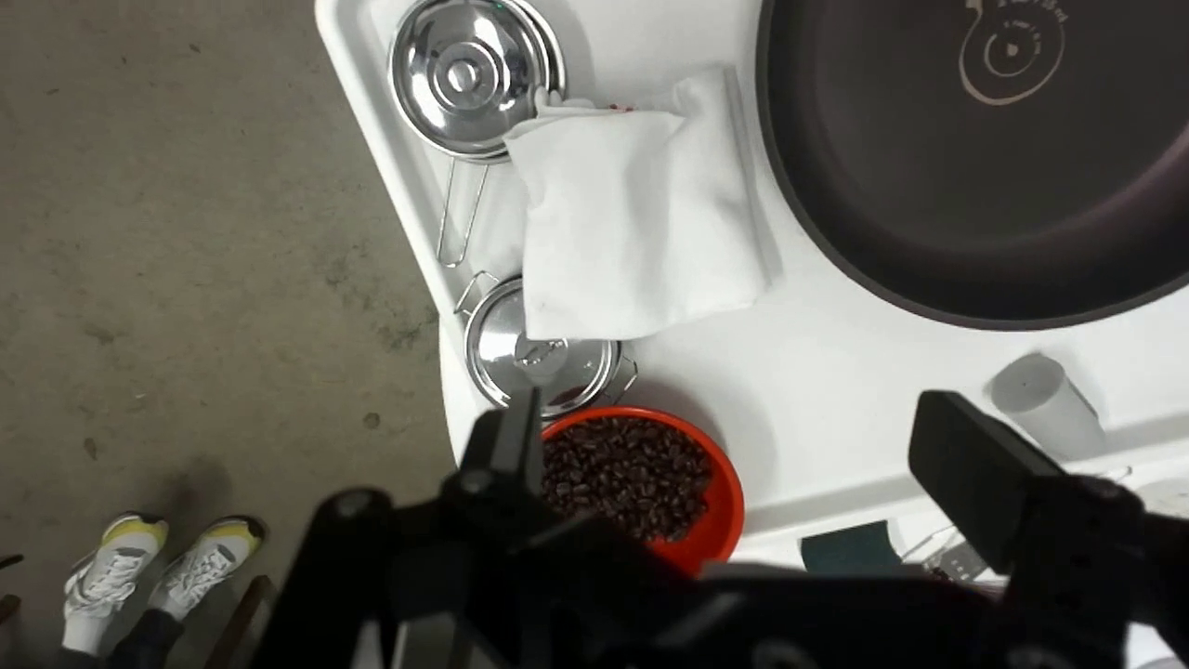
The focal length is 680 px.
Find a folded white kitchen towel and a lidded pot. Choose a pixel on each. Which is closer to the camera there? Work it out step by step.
Folded white kitchen towel: pixel (641, 218), depth ≈ 40.3 cm
Lidded pot: pixel (505, 347), depth ≈ 45.4 cm
Comparison: 40.3 < 45.4
Closer to the camera: folded white kitchen towel
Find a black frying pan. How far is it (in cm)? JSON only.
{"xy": [975, 167], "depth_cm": 41.9}
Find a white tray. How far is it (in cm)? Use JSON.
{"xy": [827, 404], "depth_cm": 49.7}
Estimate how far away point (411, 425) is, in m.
1.43
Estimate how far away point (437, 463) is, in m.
1.46
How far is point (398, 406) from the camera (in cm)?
141.3
